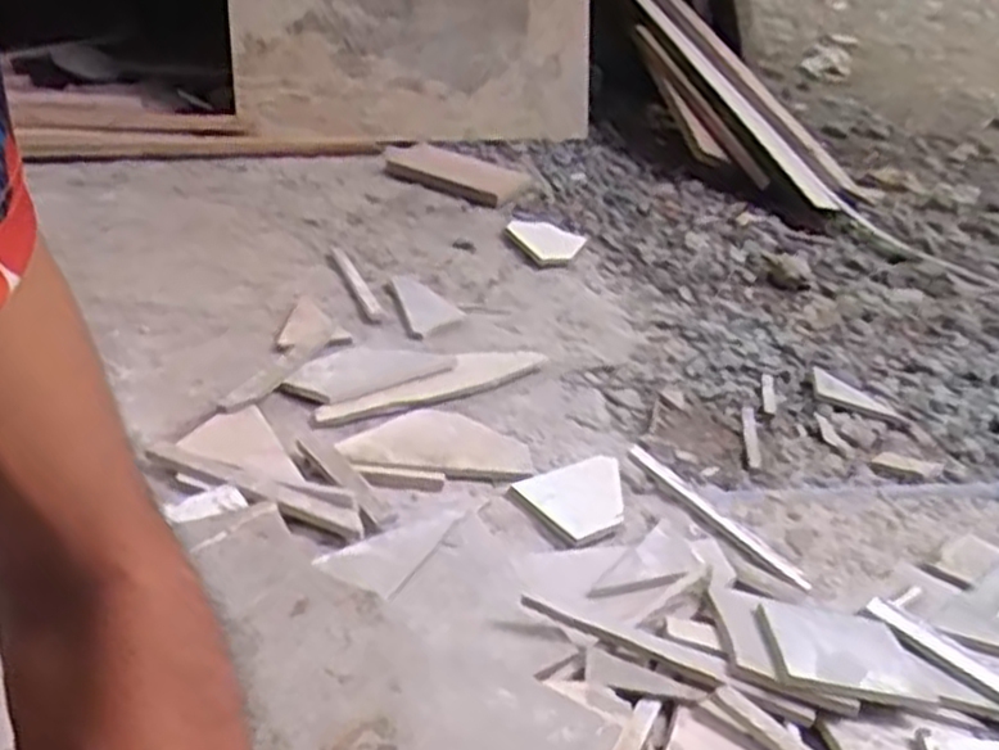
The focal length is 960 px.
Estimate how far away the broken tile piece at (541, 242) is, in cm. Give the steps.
Edges: (505, 226), (577, 254)
True span: about 10.4 cm
Span in pixels = sqrt((577 - 505)^2 + (254 - 226)^2) = 77 px
Distance from the camera = focal length * true span / span in pixels = 960 * 10.4 / 77 = 129.7 cm
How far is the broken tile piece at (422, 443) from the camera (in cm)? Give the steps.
Edges: (336, 443), (534, 472)
True span: about 17.8 cm
Span in pixels = sqrt((534 - 336)^2 + (472 - 443)^2) = 200 px
Distance from the camera = focal length * true span / span in pixels = 960 * 17.8 / 200 = 85.4 cm
